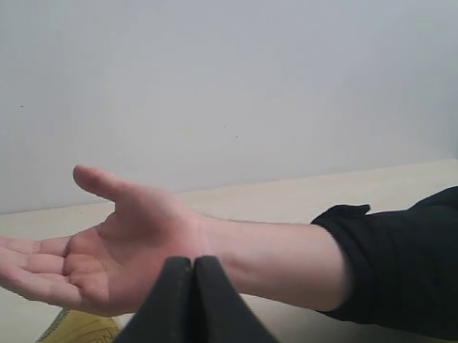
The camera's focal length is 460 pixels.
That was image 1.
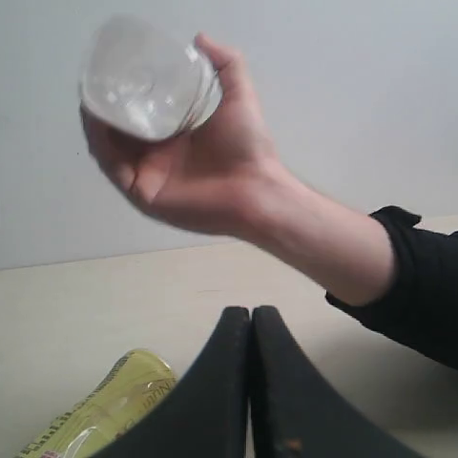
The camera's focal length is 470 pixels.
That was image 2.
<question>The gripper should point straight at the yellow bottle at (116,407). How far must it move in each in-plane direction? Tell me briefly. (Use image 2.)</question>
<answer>9.5 centimetres left and 18.0 centimetres down to line up with the yellow bottle at (116,407).</answer>
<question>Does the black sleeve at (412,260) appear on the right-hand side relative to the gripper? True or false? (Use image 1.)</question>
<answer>true</answer>
